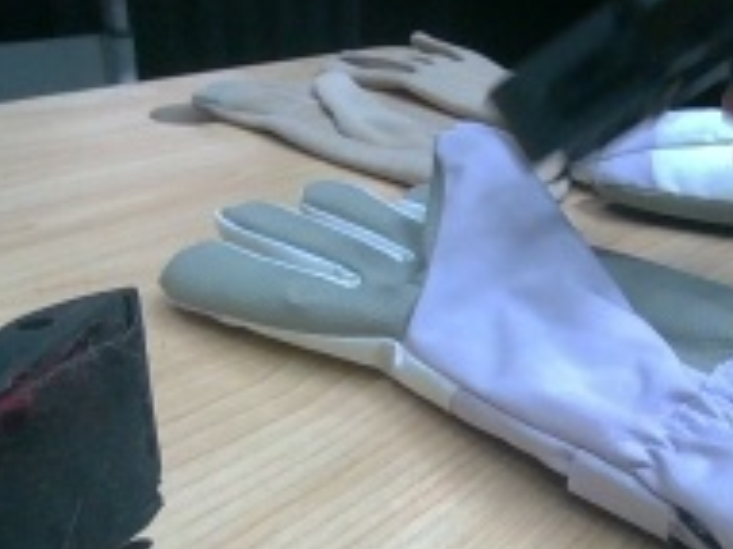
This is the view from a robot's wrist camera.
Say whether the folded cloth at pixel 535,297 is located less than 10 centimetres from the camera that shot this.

No.

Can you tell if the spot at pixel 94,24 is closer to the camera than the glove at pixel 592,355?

No.

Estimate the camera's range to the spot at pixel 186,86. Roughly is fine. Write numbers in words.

Fifty-eight centimetres.

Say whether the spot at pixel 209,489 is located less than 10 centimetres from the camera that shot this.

No.

